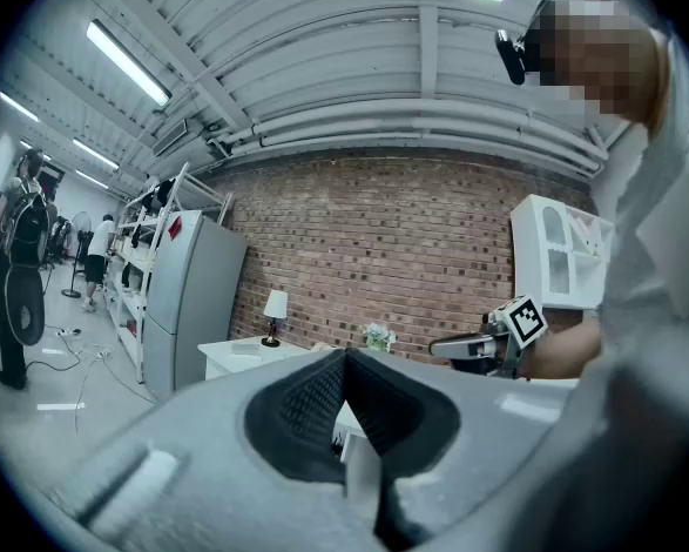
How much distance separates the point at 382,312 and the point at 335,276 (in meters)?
0.425

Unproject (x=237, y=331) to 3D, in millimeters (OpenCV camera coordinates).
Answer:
(-970, 518, 1454)

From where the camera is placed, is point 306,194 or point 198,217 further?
point 306,194

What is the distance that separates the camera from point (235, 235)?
1.323 meters

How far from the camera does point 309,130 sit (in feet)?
4.234

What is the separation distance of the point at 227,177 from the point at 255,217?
1.015m

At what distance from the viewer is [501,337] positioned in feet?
0.744

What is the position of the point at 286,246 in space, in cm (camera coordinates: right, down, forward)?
(-49.0, -25.2, 145.4)

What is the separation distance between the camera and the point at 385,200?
130.2 cm

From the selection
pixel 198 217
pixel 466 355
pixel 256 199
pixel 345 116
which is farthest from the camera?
pixel 256 199

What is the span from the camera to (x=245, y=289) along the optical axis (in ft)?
4.916

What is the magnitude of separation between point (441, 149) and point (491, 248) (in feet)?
3.232

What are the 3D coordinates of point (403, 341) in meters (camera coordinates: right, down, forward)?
(0.387, 0.436, 1.115)

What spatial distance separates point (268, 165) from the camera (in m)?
1.729

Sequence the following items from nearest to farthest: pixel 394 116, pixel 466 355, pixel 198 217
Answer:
pixel 466 355 < pixel 198 217 < pixel 394 116

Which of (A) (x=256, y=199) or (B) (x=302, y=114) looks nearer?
(B) (x=302, y=114)

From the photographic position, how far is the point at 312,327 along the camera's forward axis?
128.3 cm

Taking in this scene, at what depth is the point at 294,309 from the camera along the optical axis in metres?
1.344

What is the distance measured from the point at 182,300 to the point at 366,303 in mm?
1274

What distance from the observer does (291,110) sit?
1420mm

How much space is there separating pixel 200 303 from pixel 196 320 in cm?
12.7

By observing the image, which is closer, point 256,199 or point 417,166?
point 417,166

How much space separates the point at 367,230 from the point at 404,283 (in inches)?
18.62
